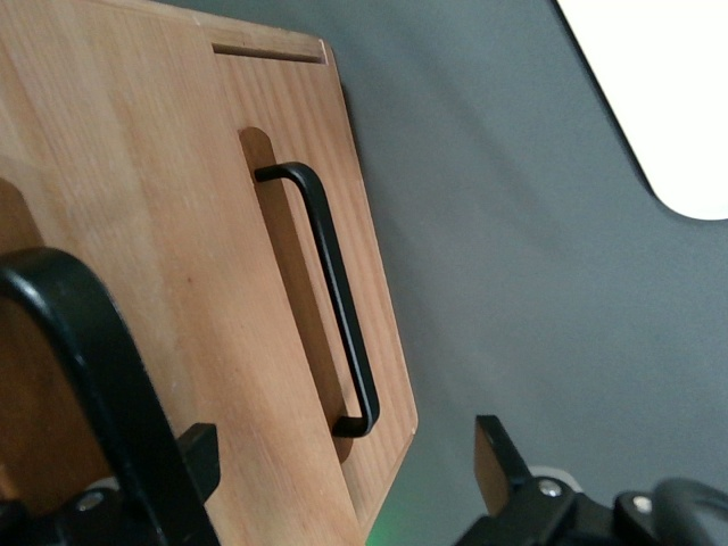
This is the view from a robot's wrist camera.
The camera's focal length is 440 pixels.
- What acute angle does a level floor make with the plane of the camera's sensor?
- 33°.
